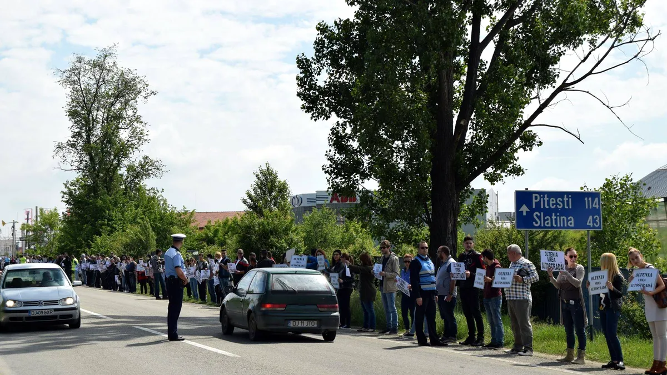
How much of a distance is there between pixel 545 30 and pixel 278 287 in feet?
42.7

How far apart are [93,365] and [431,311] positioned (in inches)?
265

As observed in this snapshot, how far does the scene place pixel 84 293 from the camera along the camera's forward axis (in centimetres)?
4028

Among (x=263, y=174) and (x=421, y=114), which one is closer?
(x=421, y=114)

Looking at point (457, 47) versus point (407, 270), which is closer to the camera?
point (407, 270)

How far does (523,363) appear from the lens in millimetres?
13117

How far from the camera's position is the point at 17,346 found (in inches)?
593

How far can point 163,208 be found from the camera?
65.4 metres

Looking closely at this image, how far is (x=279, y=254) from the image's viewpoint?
44.7 meters

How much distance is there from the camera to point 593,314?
697 inches

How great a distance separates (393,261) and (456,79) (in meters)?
10.0

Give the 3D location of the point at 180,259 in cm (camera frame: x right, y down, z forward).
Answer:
(-278, 131, 1498)

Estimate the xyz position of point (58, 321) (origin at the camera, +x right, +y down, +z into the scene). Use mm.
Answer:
(-5996, 2929, 17922)

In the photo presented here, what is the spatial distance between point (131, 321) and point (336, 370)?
427 inches

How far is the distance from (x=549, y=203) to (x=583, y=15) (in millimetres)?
8035

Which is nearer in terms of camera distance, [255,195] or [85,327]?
[85,327]

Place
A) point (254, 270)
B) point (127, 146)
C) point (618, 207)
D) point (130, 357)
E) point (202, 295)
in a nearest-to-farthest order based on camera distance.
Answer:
point (130, 357) < point (254, 270) < point (202, 295) < point (618, 207) < point (127, 146)

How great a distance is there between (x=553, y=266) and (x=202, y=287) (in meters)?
19.2

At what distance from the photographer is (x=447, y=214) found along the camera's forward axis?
79.7ft

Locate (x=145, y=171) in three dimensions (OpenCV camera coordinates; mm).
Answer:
(-16650, -1431, 73062)

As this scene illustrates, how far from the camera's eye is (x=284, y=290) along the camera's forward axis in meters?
15.3

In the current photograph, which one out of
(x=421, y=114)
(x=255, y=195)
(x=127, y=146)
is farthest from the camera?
(x=127, y=146)

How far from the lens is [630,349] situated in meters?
14.2
